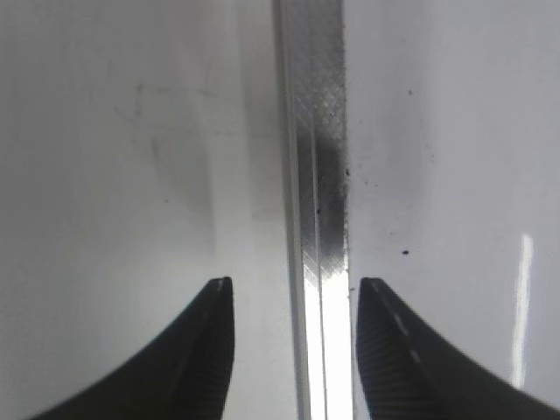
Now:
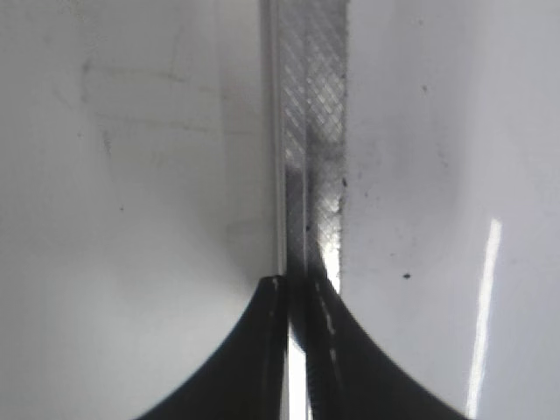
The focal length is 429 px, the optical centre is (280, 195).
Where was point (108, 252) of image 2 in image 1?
[157, 237]
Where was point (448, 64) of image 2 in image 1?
[427, 72]
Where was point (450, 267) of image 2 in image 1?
[442, 243]
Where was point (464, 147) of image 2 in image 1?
[446, 139]
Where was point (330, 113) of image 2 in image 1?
[333, 115]
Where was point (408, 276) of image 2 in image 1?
[406, 252]
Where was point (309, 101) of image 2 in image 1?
[315, 106]
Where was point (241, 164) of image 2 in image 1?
[262, 161]
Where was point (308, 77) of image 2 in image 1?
[314, 87]
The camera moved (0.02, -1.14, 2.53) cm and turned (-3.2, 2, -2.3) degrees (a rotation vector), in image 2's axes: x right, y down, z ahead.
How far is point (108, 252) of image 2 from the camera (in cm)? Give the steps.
Match in image 1: (157, 237)
Lens distortion: small
Corrected for the turn = (157, 237) rotated by (3.2, -2, 2.3) degrees = (140, 208)
Disparity in y = 208 - 252 = -44 px
Pixels from centre = 208 - 195 = 13 px
Depth = (focal length × move down - pixels from centre × move ahead) / disparity = (429 × (-1.14) - 13 × 2.53) / (-44) = (-489.06 - 32.89) / (-44) = -521.95 / (-44) = 11.9 cm
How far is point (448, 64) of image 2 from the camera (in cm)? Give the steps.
Match in image 1: (427, 72)
Lens distortion: small
Corrected for the turn = (427, 72) rotated by (3.2, -2, 2.3) degrees = (418, 53)
Disparity in x = 418 - 448 = -30 px
Pixels from centre = 418 - 280 = 138 px
Depth = (focal length × move right - pixels from centre × move ahead) / disparity = (429 × 0.02 - 138 × 2.53) / (-30) = (8.58 - 349.14) / (-30) = -340.56 / (-30) = 11.4 cm
